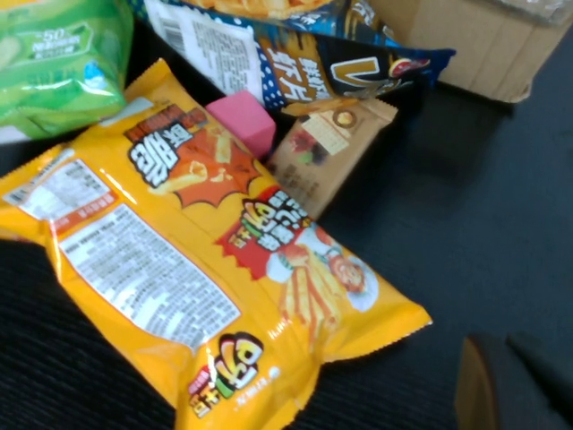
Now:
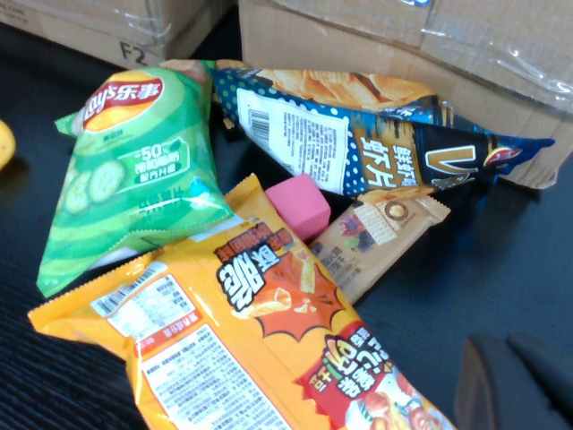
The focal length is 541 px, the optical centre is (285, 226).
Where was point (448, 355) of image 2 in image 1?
[409, 267]
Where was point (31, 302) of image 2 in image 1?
out of view
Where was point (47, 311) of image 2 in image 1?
out of view
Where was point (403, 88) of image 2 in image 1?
out of view
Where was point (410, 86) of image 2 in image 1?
out of view
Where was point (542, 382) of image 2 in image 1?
on the gripper
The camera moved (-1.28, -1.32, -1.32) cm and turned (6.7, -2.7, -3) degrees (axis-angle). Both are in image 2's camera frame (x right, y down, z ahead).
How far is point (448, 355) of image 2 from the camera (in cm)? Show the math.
Same point in image 1: (409, 267)
Lens distortion: small
Without the rotation = (409, 267) rotated by (-6.7, 2.7, 3) degrees = (434, 340)
Shift in y = 340 - 355 = -15 px
Pixels from centre = 340 - 226 = 114 px
Depth = (focal length × move down - pixels from centre × move ahead) / shift = (541 × (-1.32) - 114 × (-1.32)) / (-15) = (-714.12 - (-150.48)) / (-15) = -563.64 / (-15) = 37.6 cm
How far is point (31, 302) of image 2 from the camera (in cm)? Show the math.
Same point in image 1: out of view, so can't triangulate
Depth ≈ 38.3 cm
